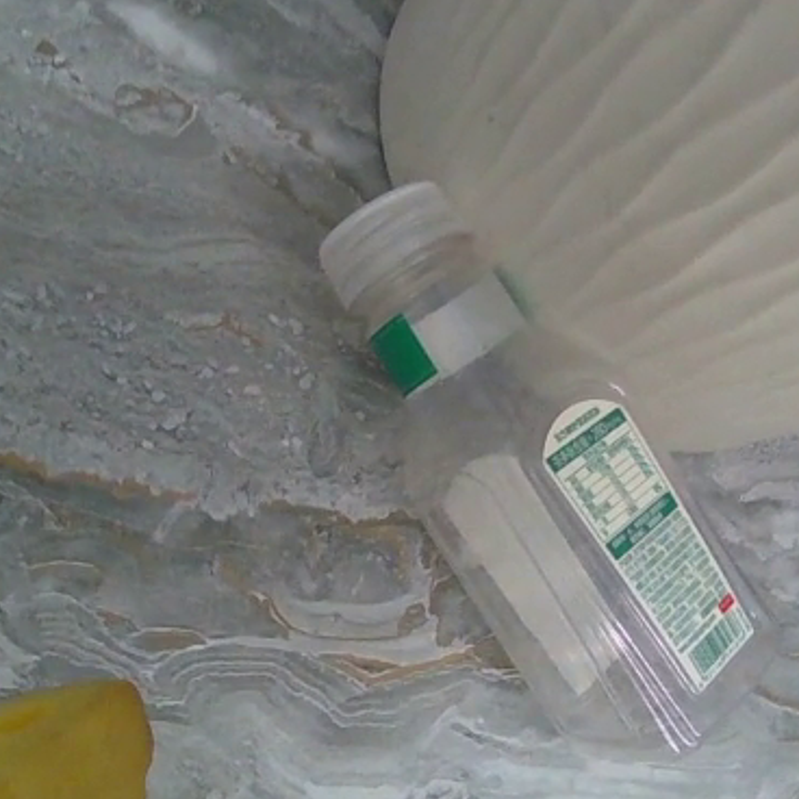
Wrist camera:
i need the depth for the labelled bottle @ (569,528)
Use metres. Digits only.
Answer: 0.211
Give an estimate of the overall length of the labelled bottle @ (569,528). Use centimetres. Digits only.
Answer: 16.0
